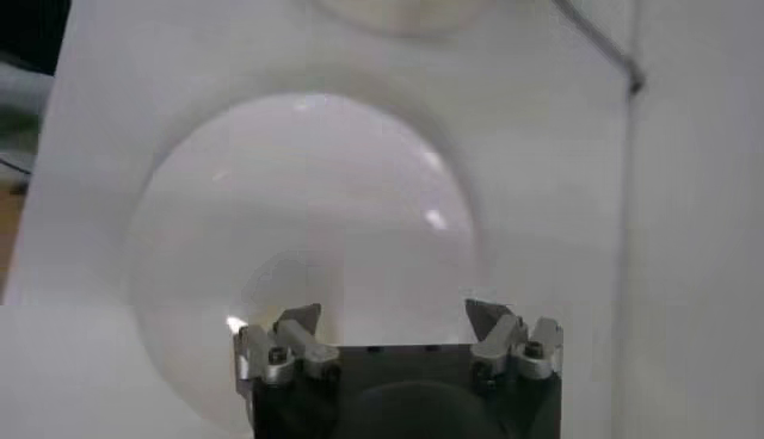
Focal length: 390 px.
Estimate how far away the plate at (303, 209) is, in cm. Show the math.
True span ≈ 31.2 cm
Edge pixels: (136, 315), (453, 179)
Span in the image = sqrt((453 - 136)^2 + (315 - 179)^2) = 345 px
Depth = focal length * true span / span in the image = 390 * 31.2 / 345 = 35.3 cm
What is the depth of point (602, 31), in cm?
47.1
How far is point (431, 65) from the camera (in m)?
0.425
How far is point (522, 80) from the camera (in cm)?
44.4
